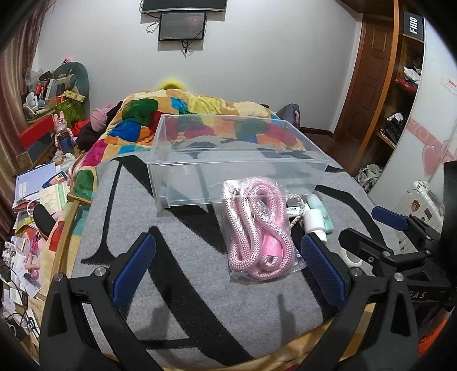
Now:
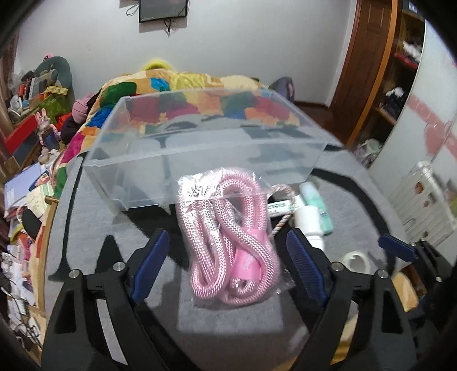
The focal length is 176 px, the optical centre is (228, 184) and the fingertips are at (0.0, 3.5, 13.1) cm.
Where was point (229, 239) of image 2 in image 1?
[259, 227]
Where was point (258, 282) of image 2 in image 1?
[281, 259]
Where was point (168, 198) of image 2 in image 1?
[204, 199]
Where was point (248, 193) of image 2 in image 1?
[272, 195]
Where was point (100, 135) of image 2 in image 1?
[156, 142]
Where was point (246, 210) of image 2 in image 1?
[271, 207]
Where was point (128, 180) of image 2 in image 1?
[170, 183]
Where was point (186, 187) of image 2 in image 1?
[229, 188]
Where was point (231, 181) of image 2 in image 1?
[261, 186]
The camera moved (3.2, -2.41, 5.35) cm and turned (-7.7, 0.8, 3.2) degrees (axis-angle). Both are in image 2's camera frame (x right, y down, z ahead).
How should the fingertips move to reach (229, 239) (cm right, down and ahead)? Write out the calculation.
Same point in image 1: (259, 227)
Lens distortion: small
Without the rotation = (259, 227) rotated by (7.7, -0.8, -3.2) degrees = (257, 201)
Disparity in y = 201 - 239 = -38 px
Pixels from centre = 201 - 184 = 17 px
Depth = (focal length * move down - pixels from centre * move ahead) / disparity = (176 * (-2.41) - 17 * 5.35) / (-38) = (-424.16 - 90.95) / (-38) = -515.11 / (-38) = 13.6 cm
Right of the camera: about 0.0 cm
Down from the camera: about 4.4 cm
Offset = (right, down, depth) - fingertips = (0.0, 4.4, 13.6) - (0.0, 3.5, 13.1) = (0.0, 0.9, 0.5) cm
Between the fingers? maybe
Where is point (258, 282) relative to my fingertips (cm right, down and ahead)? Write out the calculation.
Same point in image 1: (281, 259)
Lens distortion: noticeable, but triangulation still works here
Without the rotation = (281, 259) rotated by (7.7, -0.8, -3.2) degrees = (279, 229)
Disparity in y = 229 - 282 = -53 px
Pixels from centre = 229 - 184 = 45 px
Depth = (focal length * move down - pixels from centre * move ahead) / disparity = (176 * (-2.41) - 45 * 5.35) / (-53) = (-424.16 - 240.75) / (-53) = -664.91 / (-53) = 12.5 cm
Right of the camera: about 2.4 cm
Down from the camera: about 7.9 cm
Offset = (right, down, depth) - fingertips = (2.4, 7.9, 12.5) - (0.0, 3.5, 13.1) = (2.4, 4.4, -0.6) cm
Between the fingers? no
